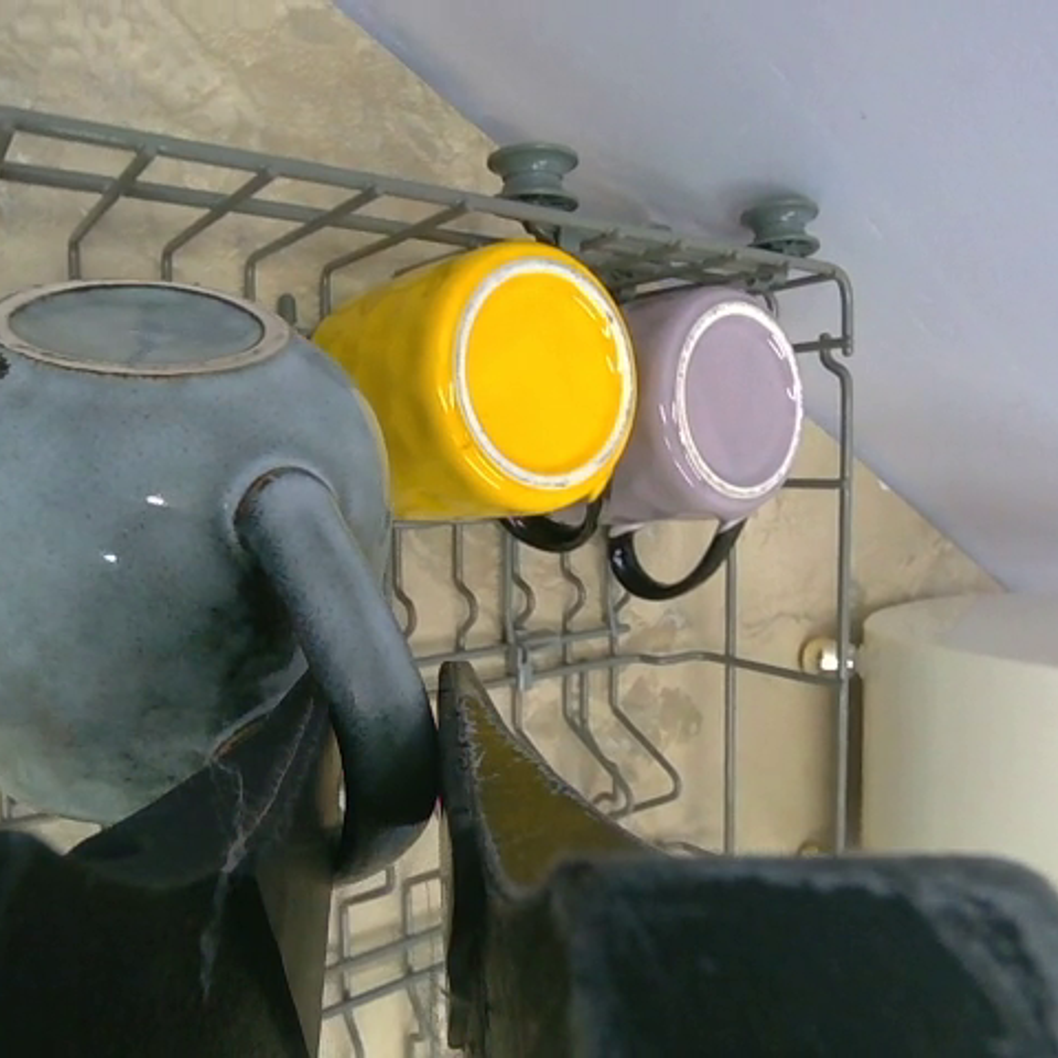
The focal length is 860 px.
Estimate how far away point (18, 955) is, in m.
0.031
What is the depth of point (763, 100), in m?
0.290
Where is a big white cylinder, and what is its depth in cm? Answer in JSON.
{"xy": [999, 695], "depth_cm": 37.3}
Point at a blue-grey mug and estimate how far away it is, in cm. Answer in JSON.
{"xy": [128, 523], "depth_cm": 12.5}
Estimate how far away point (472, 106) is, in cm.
34.1
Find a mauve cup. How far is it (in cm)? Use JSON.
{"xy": [710, 450], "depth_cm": 29.9}
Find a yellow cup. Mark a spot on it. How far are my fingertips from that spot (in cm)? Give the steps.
Where the fingertips would meet: pixel (393, 681), depth ≈ 14.8 cm
Yellow cup: pixel (490, 362), depth ≈ 24.7 cm
Ahead = object depth - fingertip depth = 24.7 - 14.8 = 9.9 cm
Right of the fingertips ≈ 2.2 cm
Down from the fingertips ≈ -7.5 cm
Straight-line distance = √(ahead² + right² + down²) = √(9.9² + 2.2² + (-7.5)²) = 12.6 cm
